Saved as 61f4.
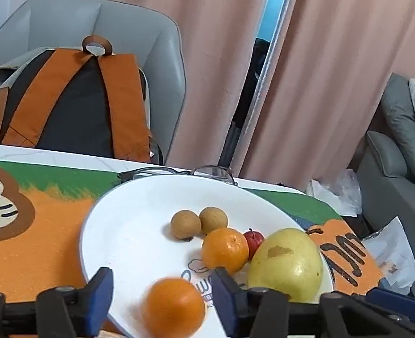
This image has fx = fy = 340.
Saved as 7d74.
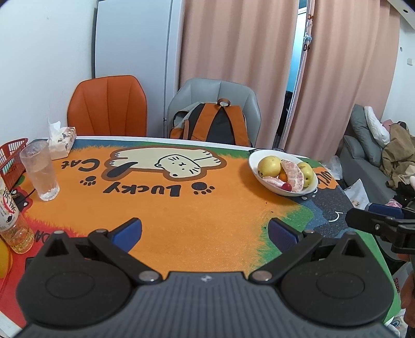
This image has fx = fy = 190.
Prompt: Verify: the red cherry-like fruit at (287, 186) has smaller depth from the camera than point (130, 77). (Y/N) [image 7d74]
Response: Y.

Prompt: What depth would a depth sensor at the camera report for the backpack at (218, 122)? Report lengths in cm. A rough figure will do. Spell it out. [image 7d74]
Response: Eighty-seven centimetres.

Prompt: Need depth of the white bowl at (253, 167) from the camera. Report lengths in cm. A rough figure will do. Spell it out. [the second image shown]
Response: Fifty centimetres.

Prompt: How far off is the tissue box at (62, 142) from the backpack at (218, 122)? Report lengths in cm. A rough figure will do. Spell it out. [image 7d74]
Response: Sixty-five centimetres.

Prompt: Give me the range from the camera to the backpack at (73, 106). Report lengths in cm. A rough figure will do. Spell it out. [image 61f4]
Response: Fifty-six centimetres.

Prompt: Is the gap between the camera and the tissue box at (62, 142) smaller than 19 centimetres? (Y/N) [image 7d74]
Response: N.

